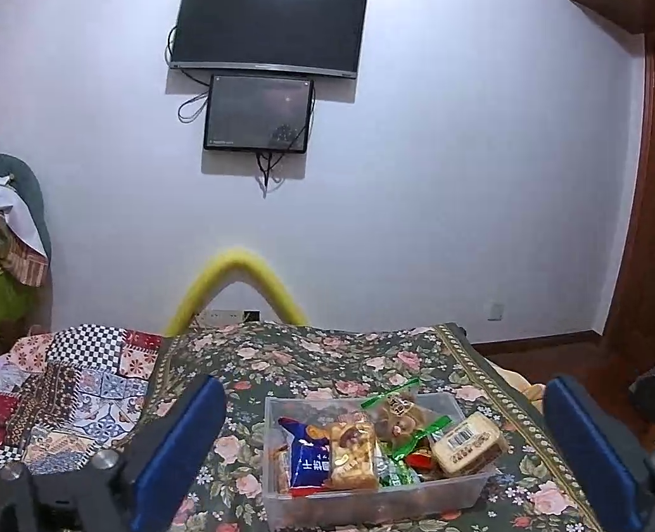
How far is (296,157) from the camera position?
1501 mm

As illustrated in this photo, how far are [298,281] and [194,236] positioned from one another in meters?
0.48

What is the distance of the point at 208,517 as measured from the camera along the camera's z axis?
0.37m

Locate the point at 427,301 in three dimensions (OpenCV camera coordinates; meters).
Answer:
(0.470, 0.167, 1.796)

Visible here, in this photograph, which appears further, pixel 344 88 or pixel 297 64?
pixel 344 88

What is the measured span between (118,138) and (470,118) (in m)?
1.50

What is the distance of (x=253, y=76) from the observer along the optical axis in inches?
51.67

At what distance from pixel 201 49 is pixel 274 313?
112.4 centimetres

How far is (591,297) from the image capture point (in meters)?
2.02

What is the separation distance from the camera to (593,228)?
185.9 cm

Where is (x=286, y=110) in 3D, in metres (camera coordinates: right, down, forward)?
(-0.167, -0.575, 1.367)

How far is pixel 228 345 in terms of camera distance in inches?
30.72

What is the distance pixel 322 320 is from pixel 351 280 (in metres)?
0.23

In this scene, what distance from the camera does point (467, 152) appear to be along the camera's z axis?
160.6cm

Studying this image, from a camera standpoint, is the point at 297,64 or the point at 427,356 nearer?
the point at 427,356

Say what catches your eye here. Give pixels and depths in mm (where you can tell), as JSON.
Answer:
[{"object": "TV", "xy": [268, 22], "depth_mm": 1256}, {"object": "blue packet", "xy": [308, 458], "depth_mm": 372}, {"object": "golden biscuit pack", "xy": [354, 456], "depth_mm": 362}, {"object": "tan barcoded pack", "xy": [464, 442], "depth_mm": 382}, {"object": "clear plastic bin", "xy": [373, 509]}, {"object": "patchwork quilt", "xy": [37, 427]}]

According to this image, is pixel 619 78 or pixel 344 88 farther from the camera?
pixel 619 78

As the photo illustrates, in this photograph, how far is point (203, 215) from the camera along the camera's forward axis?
1.50 meters
